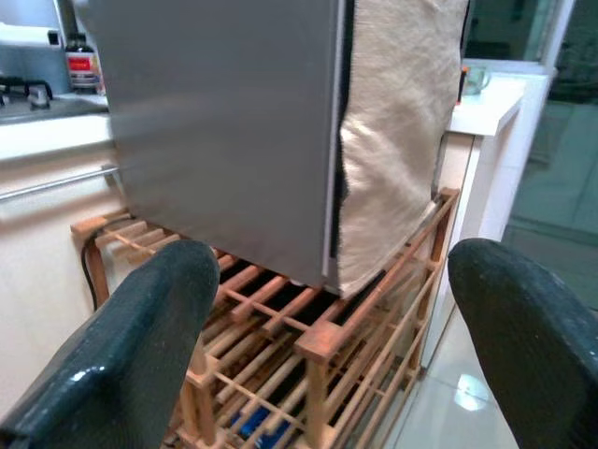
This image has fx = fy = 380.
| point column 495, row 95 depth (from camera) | 106.3 centimetres. |
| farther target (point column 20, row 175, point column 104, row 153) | Point column 104, row 153. |
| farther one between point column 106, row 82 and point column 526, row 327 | Point column 106, row 82. |
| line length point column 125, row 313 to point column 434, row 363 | 124.8 centimetres. |
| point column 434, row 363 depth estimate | 116.0 centimetres. |
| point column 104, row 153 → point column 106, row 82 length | 13.2 centimetres. |
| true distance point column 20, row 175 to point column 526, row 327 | 69.0 centimetres. |
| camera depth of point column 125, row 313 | 6.4 centimetres. |
